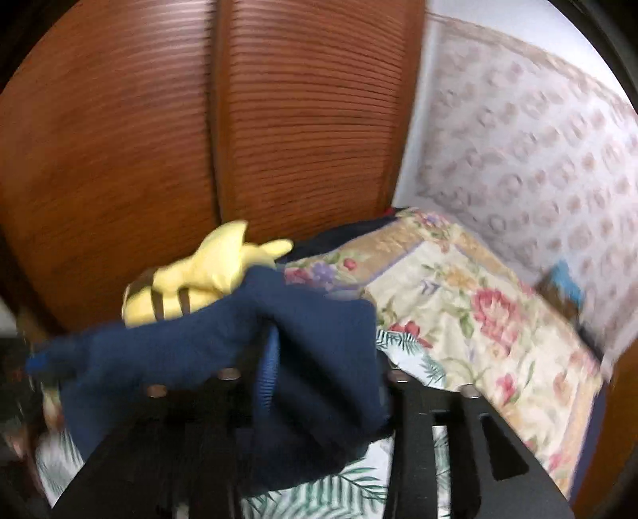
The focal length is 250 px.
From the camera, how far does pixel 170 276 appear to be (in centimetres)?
42.9

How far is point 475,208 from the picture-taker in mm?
1484

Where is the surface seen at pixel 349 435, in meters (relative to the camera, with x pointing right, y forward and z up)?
(0.015, 0.083, -0.070)

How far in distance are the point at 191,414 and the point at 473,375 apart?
2.365 feet

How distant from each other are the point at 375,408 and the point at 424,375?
1.579ft

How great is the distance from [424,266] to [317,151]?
54.7cm

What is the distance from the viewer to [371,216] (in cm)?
108.6

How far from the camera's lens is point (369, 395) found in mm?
85

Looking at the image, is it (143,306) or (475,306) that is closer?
(143,306)

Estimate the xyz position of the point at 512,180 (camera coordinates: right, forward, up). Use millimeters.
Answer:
(1341, 1167, 571)

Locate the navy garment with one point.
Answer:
[223,347]

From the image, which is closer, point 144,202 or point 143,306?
point 143,306

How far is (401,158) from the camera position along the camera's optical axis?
97.8 cm

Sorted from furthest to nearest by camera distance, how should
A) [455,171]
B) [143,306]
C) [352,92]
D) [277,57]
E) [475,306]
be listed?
[455,171] → [475,306] → [352,92] → [277,57] → [143,306]

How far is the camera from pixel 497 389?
488 mm

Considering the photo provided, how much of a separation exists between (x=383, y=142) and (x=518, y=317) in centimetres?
87.9

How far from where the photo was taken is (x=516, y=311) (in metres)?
0.714

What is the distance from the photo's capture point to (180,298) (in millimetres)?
445
